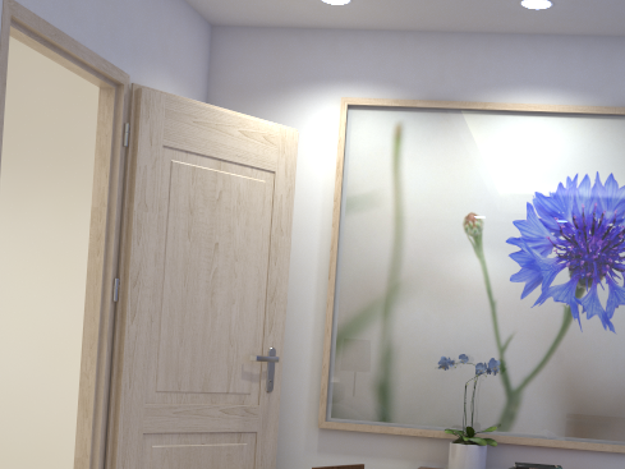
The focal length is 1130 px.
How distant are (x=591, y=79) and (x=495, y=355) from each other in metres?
1.25

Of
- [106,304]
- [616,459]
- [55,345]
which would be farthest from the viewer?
[55,345]

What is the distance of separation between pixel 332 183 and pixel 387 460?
1.25 metres

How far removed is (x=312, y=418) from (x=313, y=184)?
3.41ft

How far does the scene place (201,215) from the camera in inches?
180

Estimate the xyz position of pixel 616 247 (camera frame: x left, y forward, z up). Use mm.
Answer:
(-1291, 4753, -50)

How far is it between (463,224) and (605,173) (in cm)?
64

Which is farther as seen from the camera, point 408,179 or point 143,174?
point 408,179

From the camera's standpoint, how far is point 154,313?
440 cm

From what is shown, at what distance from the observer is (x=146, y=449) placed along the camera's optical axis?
14.3 feet

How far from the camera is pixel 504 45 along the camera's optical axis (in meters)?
4.97

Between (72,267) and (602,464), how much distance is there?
2.55m

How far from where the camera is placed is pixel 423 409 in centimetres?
486

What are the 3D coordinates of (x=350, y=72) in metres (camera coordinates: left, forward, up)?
(-0.17, 5.12, 0.71)

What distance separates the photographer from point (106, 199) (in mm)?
4303

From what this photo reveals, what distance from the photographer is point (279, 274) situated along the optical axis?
489 cm

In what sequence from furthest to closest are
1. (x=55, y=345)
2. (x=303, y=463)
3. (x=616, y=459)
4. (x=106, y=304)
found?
(x=55, y=345) > (x=303, y=463) > (x=616, y=459) > (x=106, y=304)

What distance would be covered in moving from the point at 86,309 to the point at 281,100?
4.73 ft

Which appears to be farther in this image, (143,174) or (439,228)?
(439,228)

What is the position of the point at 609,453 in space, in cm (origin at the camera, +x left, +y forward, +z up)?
(-126, 467, -92)

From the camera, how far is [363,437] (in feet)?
16.2

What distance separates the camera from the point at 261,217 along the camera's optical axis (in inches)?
190

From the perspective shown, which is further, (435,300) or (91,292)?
(435,300)
